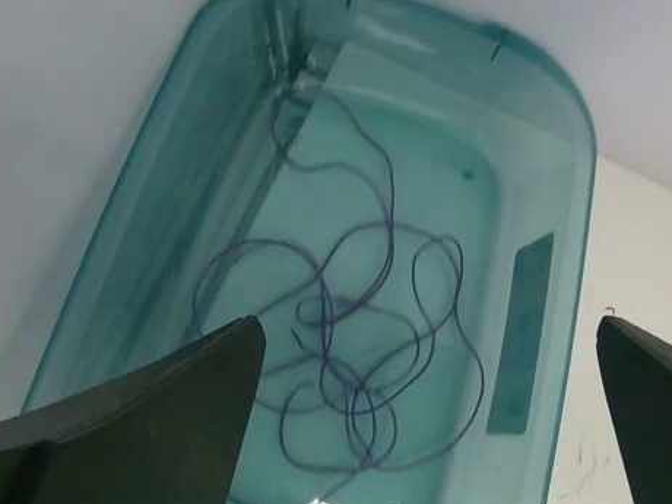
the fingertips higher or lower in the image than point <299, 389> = Higher
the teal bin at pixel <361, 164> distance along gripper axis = 0.240 metres
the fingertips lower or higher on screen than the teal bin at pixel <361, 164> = Lower
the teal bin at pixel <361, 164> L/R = Left
